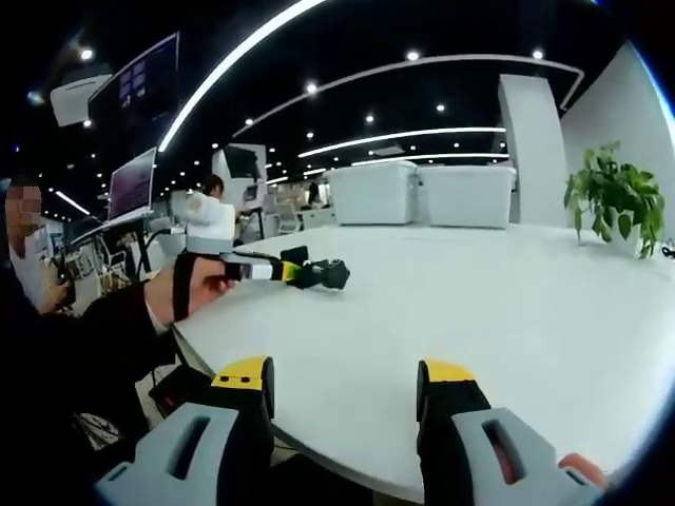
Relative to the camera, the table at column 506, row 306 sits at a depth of nineteen centimetres.
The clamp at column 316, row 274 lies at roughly twenty-nine centimetres from the camera.
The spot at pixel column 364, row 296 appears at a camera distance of twenty-seven centimetres.
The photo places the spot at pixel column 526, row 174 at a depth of one hundred ninety-one centimetres.
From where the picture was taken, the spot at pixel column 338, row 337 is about nineteen centimetres away.
